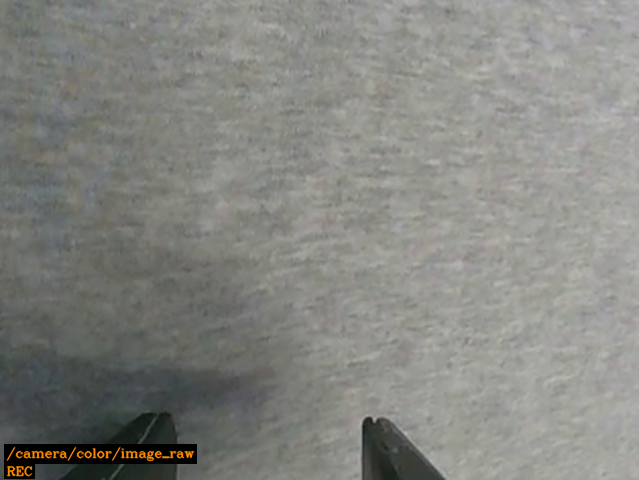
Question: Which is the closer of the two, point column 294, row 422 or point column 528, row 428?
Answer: point column 294, row 422

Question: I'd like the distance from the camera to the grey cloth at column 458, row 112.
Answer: ~18 cm

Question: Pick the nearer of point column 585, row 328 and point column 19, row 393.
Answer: point column 19, row 393

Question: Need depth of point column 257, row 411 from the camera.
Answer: ~16 cm

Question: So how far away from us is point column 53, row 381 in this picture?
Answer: ~13 cm

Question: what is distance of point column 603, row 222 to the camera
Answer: ~23 cm

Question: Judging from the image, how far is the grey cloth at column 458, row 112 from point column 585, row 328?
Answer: ~9 cm

